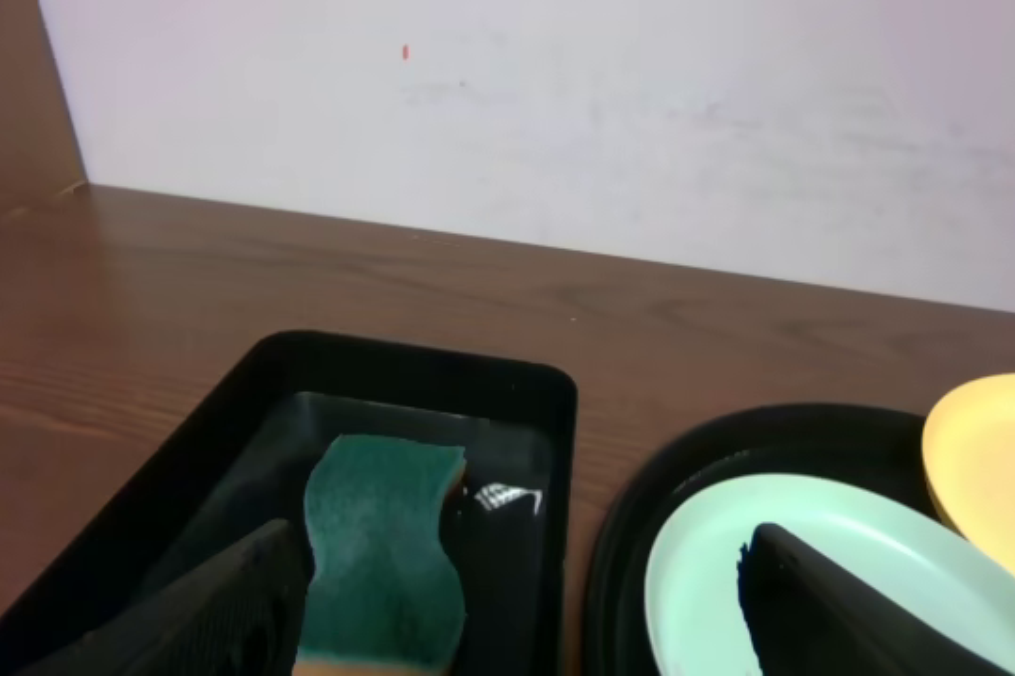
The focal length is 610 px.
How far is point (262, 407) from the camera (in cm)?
35.7
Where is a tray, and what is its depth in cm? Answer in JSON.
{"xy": [317, 386], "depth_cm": 38.1}
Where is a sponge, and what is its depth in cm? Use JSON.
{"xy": [383, 618], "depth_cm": 22.7}
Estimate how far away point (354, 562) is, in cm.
24.8
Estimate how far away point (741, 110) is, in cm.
52.8
